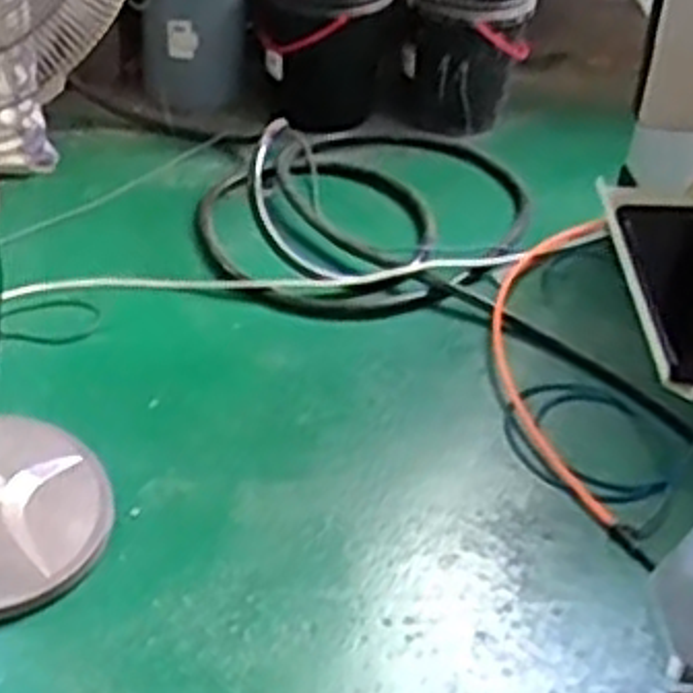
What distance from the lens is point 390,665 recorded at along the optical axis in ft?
6.382

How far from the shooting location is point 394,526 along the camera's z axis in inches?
85.44

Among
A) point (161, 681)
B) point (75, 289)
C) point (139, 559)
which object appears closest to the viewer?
point (161, 681)

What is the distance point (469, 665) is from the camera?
1.959 m

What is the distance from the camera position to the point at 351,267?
2929mm

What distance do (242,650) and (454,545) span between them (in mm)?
455

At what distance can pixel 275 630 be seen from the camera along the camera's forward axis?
1.957 m

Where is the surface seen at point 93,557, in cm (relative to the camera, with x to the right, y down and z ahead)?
(-43.9, 36.7, 204.0)

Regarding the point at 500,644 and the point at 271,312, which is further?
the point at 271,312

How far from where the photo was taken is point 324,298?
2.776 meters

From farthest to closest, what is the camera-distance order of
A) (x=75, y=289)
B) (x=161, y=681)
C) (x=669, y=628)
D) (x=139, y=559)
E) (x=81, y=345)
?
(x=75, y=289)
(x=81, y=345)
(x=139, y=559)
(x=161, y=681)
(x=669, y=628)

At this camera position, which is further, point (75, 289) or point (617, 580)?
point (75, 289)

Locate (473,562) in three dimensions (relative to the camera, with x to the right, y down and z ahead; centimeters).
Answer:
(21.7, 37.5, 214.2)

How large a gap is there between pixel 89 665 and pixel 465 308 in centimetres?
130.0

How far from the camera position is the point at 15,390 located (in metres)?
2.175

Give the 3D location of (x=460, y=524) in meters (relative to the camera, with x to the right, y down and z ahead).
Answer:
(0.202, 0.320, 2.203)

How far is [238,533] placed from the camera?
84.65 inches

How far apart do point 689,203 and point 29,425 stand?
1.601 m

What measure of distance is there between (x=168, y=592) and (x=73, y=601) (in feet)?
0.524

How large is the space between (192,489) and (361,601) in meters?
0.392

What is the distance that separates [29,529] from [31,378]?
366mm

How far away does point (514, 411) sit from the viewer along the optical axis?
252.6 centimetres
